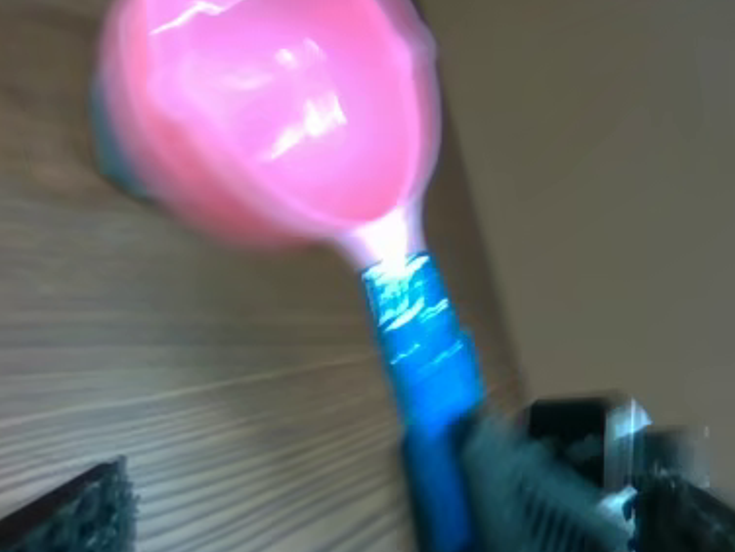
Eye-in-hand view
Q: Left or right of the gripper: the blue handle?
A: right
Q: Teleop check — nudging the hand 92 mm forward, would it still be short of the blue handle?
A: nope
